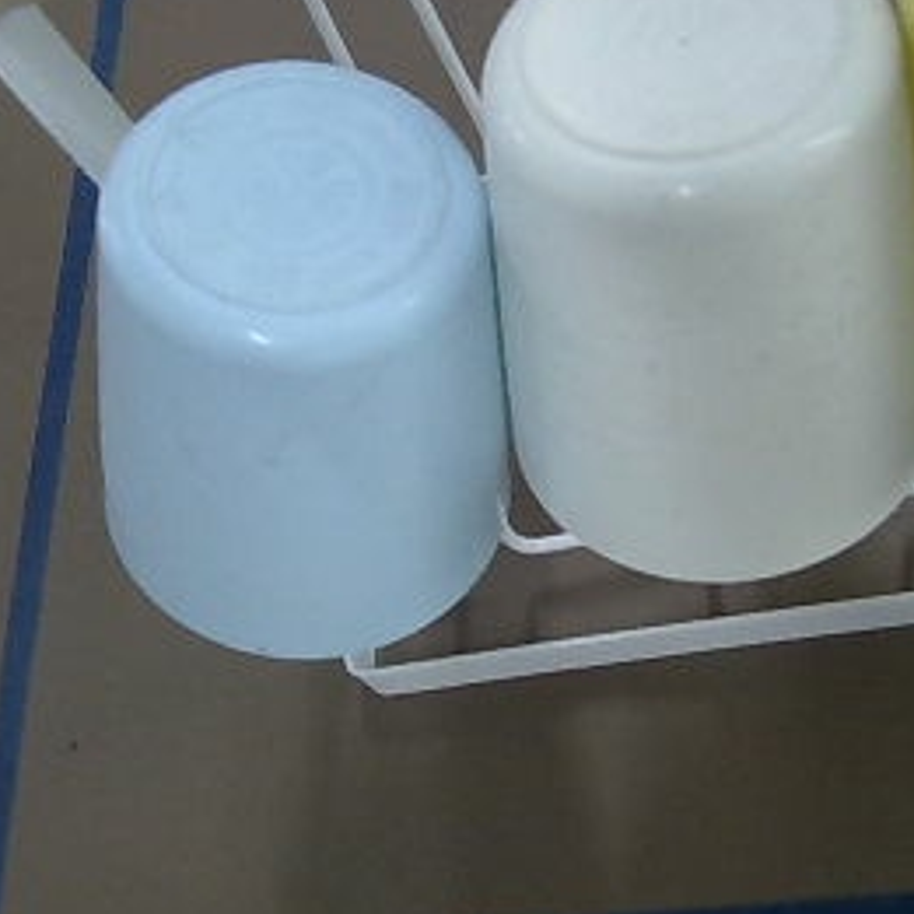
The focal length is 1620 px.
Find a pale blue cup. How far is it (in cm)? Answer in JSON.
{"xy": [299, 292], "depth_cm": 22.6}
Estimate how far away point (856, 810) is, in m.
0.329
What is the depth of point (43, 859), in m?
0.394
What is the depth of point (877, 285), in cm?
22.5
